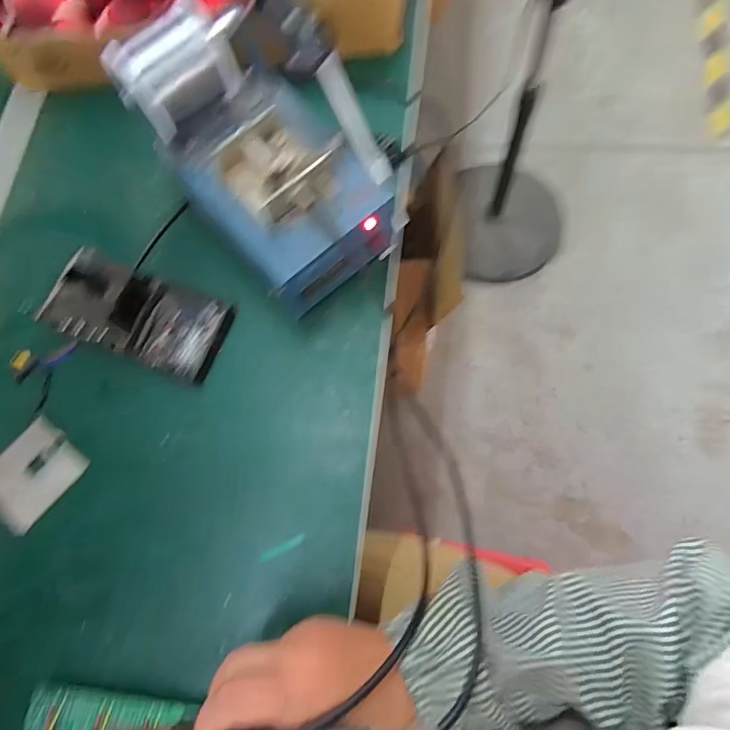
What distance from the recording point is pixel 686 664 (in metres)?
0.232

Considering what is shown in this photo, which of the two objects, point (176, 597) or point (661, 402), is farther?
point (661, 402)

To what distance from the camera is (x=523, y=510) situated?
99.0 cm

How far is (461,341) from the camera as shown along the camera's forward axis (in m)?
1.130

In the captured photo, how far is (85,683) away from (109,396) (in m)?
0.212

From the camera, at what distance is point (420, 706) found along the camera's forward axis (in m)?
0.231

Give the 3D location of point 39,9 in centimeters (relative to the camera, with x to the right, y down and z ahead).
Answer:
(-31.5, -34.0, 43.3)

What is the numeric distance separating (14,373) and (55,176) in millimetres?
216

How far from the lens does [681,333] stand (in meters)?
1.174

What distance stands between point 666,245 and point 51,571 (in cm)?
144.1

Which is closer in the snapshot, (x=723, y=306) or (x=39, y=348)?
(x=39, y=348)

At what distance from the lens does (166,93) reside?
12.54 inches

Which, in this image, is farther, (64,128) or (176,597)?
(64,128)

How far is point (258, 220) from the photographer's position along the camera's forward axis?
13.19 inches

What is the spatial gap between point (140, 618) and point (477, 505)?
0.836 meters

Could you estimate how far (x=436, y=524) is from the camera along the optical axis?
1001 millimetres

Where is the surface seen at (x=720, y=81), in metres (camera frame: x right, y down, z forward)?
(1.033, -0.821, 1.399)

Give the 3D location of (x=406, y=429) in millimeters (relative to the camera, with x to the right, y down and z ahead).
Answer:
(94, 156, 1054)

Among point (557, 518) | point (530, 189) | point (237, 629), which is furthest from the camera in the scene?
point (530, 189)

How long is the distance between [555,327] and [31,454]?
3.786 ft

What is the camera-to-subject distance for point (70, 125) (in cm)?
47.0

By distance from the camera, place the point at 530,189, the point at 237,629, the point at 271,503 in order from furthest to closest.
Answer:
the point at 530,189 → the point at 271,503 → the point at 237,629

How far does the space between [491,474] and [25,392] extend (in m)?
0.908
